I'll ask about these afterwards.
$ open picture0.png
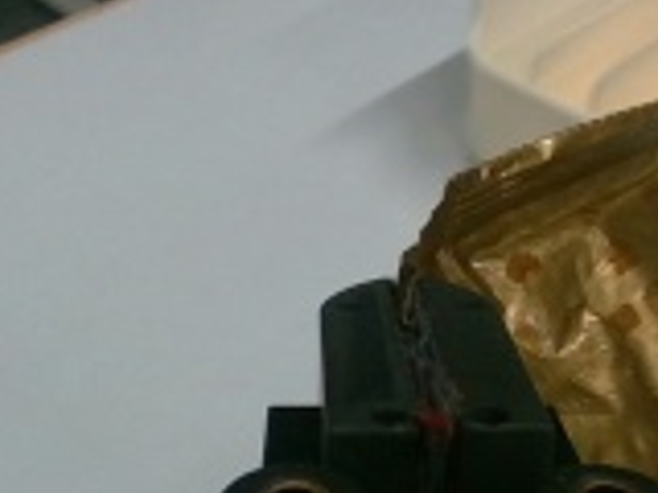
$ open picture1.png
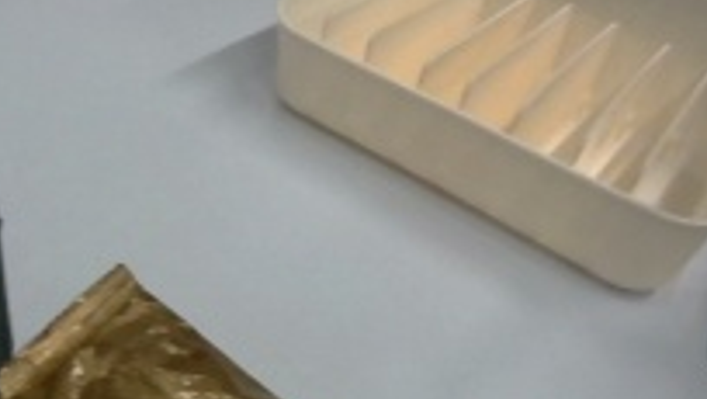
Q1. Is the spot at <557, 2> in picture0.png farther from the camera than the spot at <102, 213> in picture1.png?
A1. yes

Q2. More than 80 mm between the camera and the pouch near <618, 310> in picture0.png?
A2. yes

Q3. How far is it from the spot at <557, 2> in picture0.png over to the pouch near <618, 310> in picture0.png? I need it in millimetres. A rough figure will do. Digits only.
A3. 289

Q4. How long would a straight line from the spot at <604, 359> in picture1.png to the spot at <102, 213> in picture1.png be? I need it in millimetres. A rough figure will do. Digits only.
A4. 213

